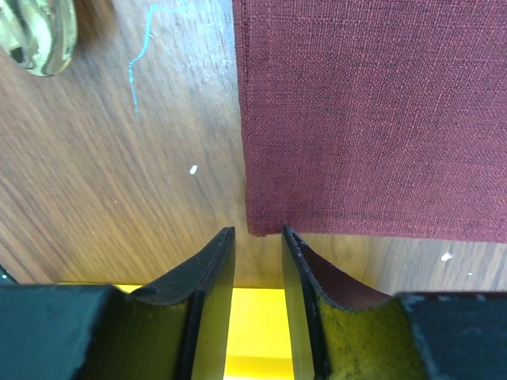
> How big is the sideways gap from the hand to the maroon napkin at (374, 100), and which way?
Right: 4.5 cm.
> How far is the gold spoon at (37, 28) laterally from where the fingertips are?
Left: 6.9 cm.
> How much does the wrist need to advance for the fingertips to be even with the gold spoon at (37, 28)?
2.1 cm.
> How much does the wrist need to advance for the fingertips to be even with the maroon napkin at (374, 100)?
2.2 cm.
